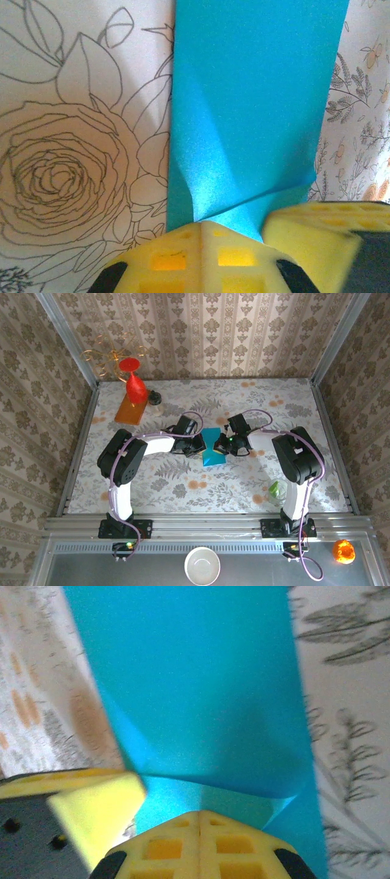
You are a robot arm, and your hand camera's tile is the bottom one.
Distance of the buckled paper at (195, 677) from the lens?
about 7.7 cm
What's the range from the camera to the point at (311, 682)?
about 5.5 cm
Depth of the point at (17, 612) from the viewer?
about 16.0 cm
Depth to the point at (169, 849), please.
about 7.2 cm
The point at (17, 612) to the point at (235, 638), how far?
about 17.3 cm
